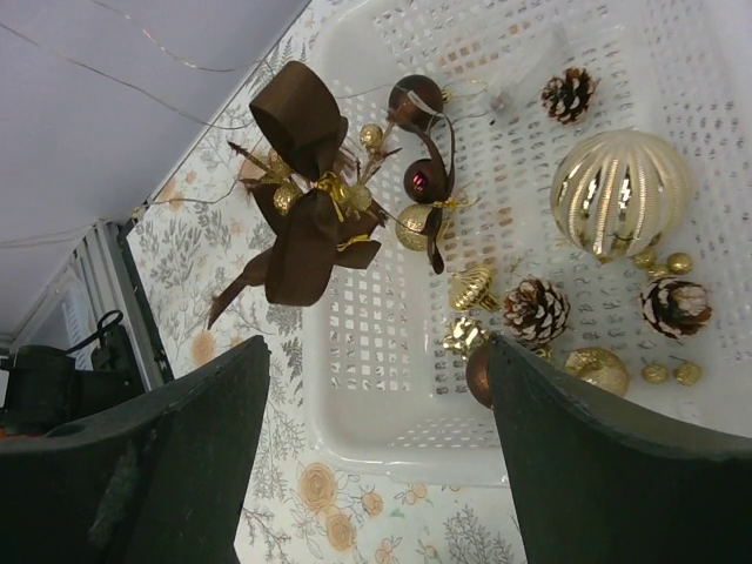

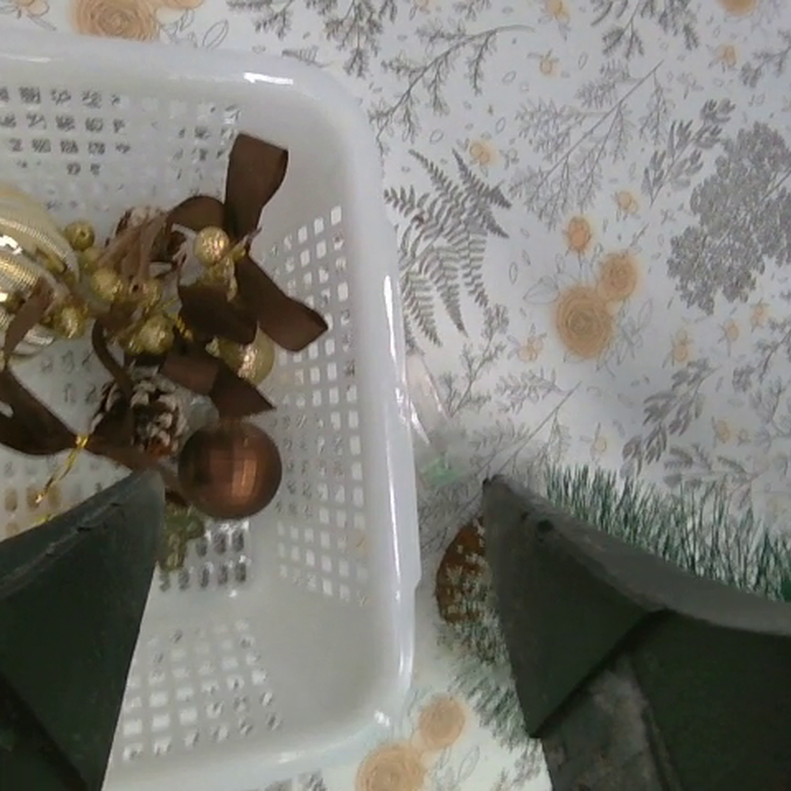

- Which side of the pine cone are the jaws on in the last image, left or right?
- right
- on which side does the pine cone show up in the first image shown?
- right
